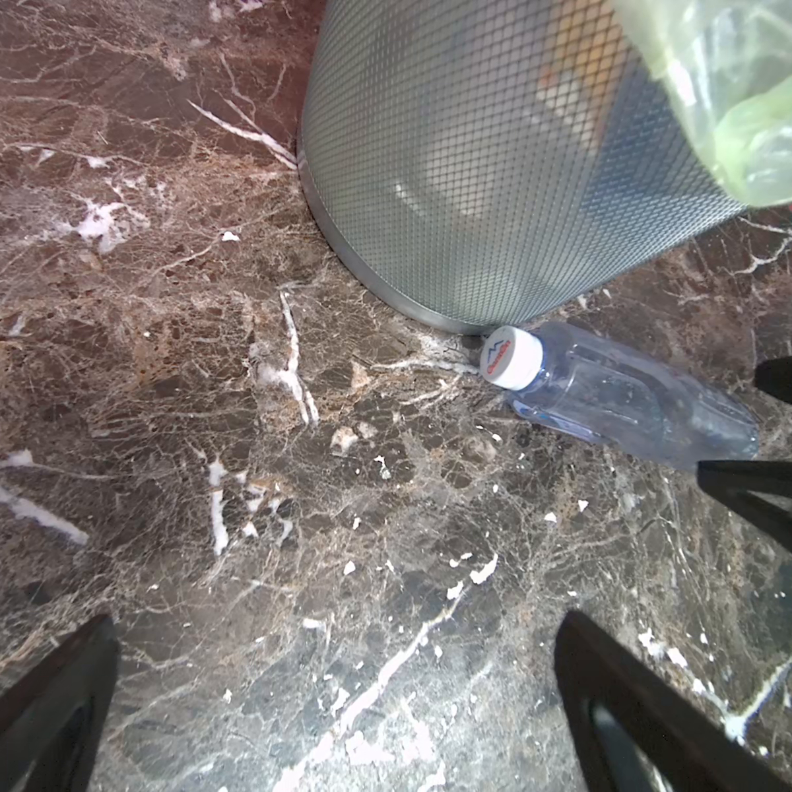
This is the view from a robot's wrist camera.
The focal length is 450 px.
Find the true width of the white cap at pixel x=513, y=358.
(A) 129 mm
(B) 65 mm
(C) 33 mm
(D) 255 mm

C

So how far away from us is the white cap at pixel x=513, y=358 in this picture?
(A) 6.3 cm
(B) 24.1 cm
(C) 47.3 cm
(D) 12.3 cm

B

